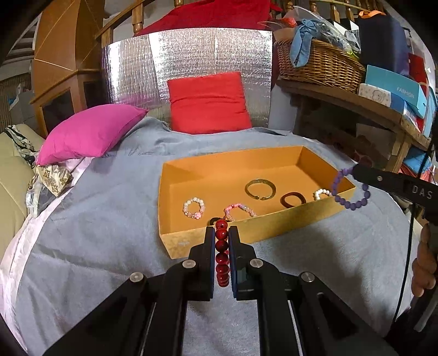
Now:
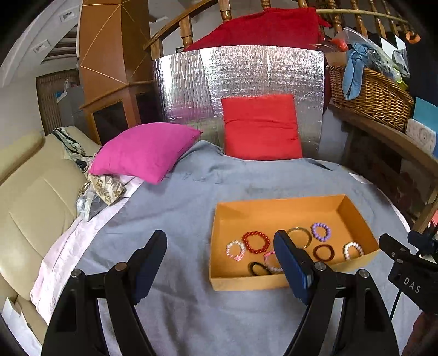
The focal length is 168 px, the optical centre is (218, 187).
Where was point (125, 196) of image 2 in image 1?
[72, 185]
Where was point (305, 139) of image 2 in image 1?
[254, 115]
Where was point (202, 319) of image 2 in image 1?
hidden
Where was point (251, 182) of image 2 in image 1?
[200, 150]
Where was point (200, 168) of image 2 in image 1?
[146, 142]
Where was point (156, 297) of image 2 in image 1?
[106, 280]
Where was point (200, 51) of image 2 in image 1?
[149, 35]
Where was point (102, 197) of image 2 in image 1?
[49, 187]
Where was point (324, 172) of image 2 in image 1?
[277, 137]
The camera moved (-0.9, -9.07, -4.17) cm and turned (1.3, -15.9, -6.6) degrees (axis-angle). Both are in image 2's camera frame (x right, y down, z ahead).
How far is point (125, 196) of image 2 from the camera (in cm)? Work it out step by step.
Same point in image 1: (72, 185)
Lens distortion: too large to triangulate
Estimated depth ≈ 61.0 cm
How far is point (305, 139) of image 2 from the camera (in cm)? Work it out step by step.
Same point in image 1: (254, 115)
Lens distortion: too large to triangulate
Estimated depth ≈ 93.0 cm
